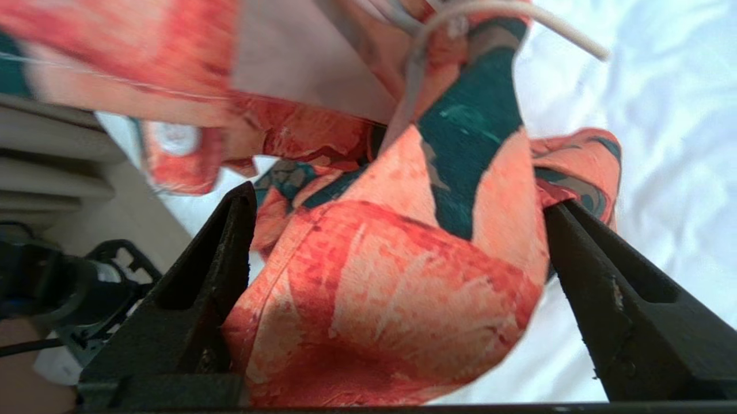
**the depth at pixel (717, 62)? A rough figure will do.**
Approx. 36 centimeters.

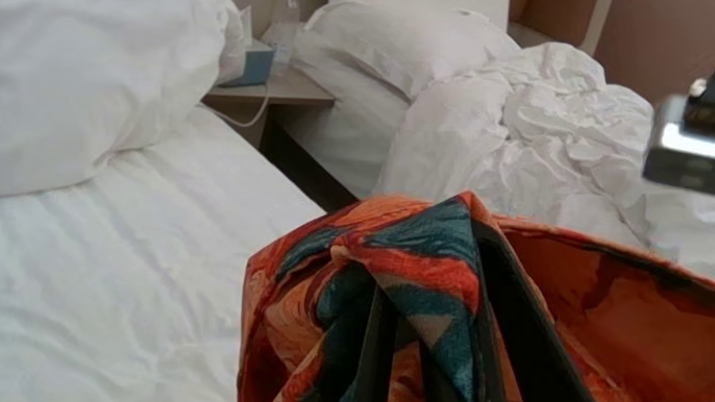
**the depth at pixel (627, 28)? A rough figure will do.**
Approx. 243 centimeters.

